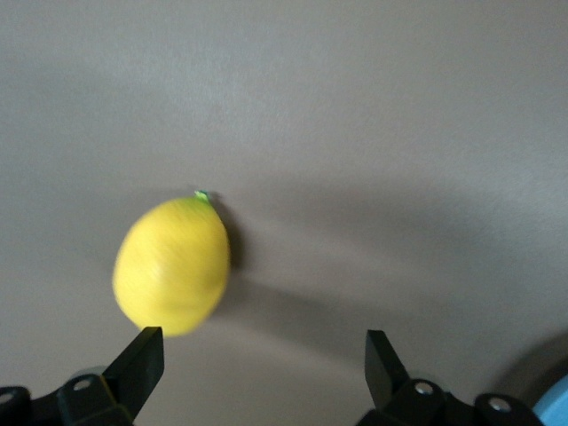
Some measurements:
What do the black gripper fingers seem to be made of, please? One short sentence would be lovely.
They seem to be made of black plastic.
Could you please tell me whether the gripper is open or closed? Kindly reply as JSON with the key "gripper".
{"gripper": "open"}
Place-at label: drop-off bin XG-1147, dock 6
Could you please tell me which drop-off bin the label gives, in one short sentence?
The drop-off bin is XG-1147.
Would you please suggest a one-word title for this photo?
Lemon
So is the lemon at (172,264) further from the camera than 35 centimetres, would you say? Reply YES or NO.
NO.
